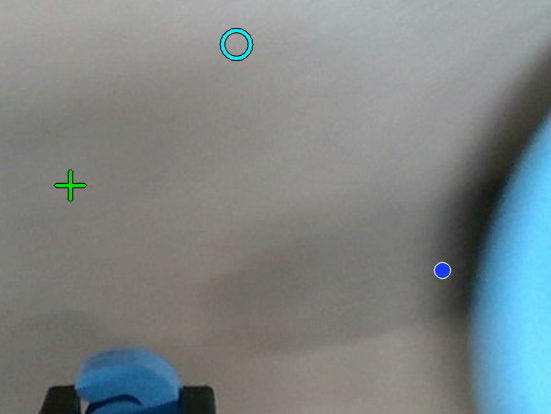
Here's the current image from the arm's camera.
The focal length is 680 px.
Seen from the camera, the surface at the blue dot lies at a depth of 20.6 centimeters.
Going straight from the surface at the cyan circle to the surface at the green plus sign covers 6.3 centimeters.
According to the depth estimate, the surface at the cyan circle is 18.6 centimeters from the camera.
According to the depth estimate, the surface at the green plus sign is 19.2 centimeters from the camera.
